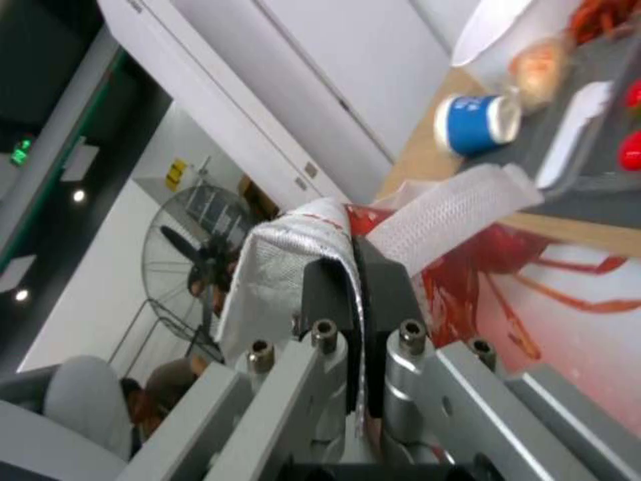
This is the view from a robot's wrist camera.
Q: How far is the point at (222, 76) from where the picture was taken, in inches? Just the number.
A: 40.4
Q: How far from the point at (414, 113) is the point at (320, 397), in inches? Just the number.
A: 52.7
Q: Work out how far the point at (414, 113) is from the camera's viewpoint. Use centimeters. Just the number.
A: 129.8
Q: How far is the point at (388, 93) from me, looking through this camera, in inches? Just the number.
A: 50.4
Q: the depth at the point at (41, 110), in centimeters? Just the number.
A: 315.0
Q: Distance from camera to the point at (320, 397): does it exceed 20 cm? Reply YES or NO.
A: NO
